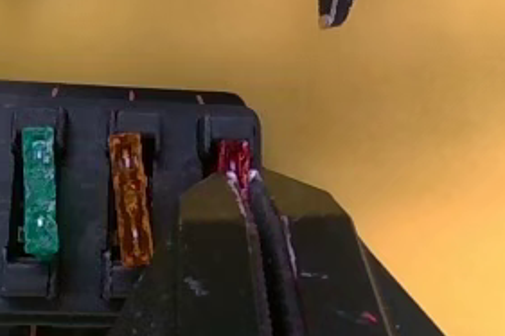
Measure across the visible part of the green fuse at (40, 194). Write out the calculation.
Real size ≈ 1.9 cm
Opposite edges: (39, 128), (41, 257)
Size in pixels = √((41 - 39)² + (257 - 128)²) = 129 px
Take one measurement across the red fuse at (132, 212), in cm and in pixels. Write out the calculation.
Real size ≈ 2.0 cm
Opposite edges: (125, 133), (137, 267)
Size in pixels = √((137 - 125)² + (267 - 133)²) = 135 px
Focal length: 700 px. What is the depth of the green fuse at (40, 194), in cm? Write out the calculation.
Depth = focal length · real size / size in pixels = 700 · 1.9 / 129 = 10.3 cm
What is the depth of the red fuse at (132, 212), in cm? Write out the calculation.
Depth = focal length · real size / size in pixels = 700 · 2.0 / 135 = 10.4 cm
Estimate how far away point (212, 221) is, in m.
0.082
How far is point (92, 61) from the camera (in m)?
0.136
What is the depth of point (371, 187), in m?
0.129
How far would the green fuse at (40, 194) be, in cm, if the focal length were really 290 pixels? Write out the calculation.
Depth = focal length · real size / size in pixels = 290 · 1.9 / 129 = 4.3 cm
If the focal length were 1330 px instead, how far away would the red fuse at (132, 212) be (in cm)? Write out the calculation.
Depth = focal length · real size / size in pixels = 1330 · 2.0 / 135 = 19.7 cm
